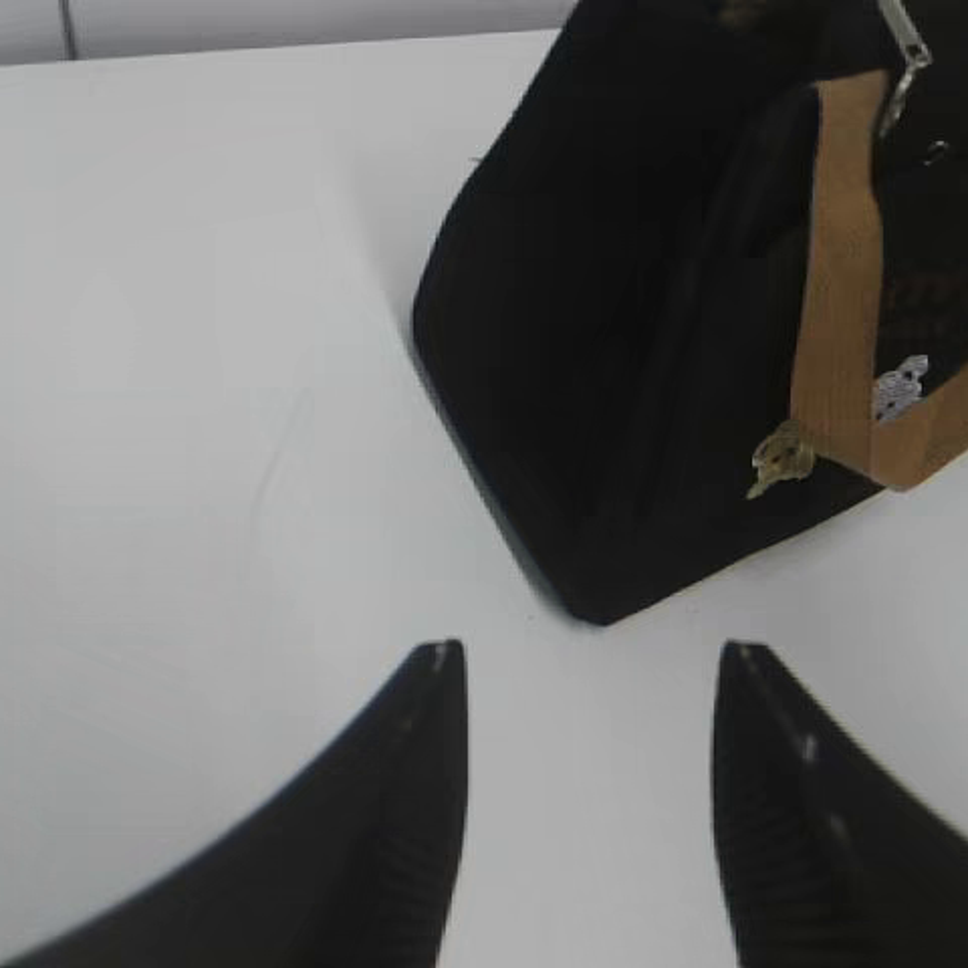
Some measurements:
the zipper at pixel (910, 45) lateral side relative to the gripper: right
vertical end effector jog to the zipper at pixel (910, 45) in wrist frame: 8 centimeters up
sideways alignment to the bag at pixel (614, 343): 1 centimeter right
